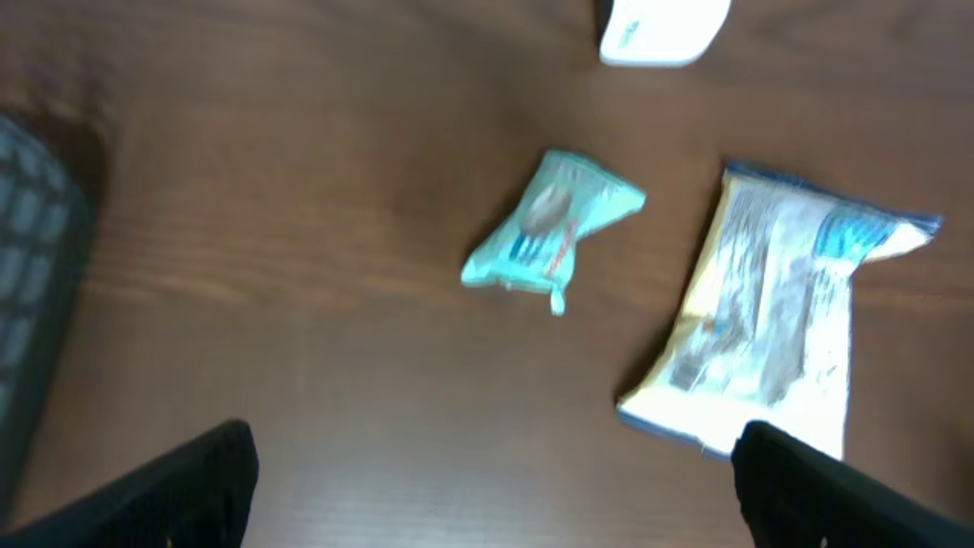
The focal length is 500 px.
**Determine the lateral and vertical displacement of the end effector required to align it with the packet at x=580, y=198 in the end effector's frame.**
Go 6.1 cm right and 3.0 cm down.

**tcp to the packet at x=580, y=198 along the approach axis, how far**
25.5 cm more.

